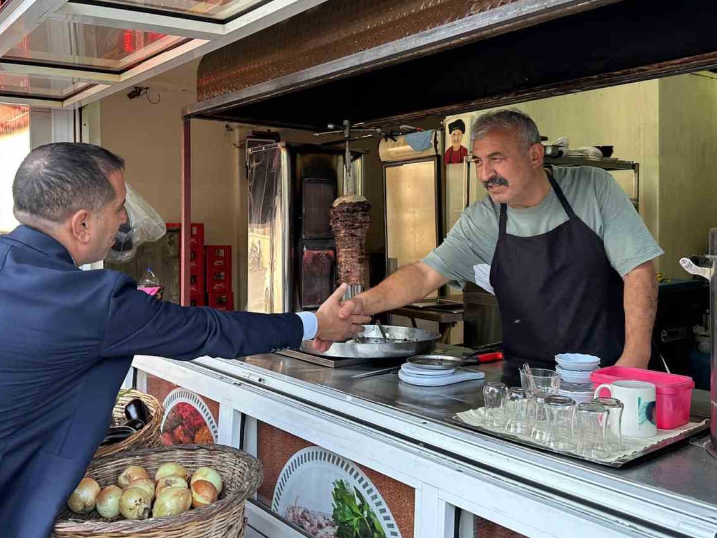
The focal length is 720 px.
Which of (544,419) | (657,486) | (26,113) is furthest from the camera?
(26,113)

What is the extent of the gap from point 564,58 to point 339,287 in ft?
3.58

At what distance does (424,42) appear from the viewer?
6.21ft

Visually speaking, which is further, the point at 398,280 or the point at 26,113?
the point at 26,113

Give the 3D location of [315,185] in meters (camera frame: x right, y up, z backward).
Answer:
(-0.34, 0.66, -5.63)

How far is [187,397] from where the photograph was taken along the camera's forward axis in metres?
2.88

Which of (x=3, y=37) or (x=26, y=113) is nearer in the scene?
(x=3, y=37)

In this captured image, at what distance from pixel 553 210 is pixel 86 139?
3905 millimetres

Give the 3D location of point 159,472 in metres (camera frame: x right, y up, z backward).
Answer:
(-0.53, -0.54, -1.93)

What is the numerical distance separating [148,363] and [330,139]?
4.46 m

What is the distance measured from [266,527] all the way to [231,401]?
440 mm

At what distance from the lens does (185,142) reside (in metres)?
3.23

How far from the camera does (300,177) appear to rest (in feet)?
18.2

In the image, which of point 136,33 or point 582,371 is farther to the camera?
point 136,33

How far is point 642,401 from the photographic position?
1599 mm

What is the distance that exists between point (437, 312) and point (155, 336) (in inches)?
139

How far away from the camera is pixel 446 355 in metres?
2.42

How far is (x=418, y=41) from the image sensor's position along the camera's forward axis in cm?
191

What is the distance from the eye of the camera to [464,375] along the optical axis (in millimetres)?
2271

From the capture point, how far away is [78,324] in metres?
1.58

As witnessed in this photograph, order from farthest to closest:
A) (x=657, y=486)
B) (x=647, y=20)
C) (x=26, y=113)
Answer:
(x=26, y=113), (x=647, y=20), (x=657, y=486)

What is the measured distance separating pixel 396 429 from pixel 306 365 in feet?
2.41

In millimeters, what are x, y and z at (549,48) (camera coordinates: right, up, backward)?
(619, 718, -2314)
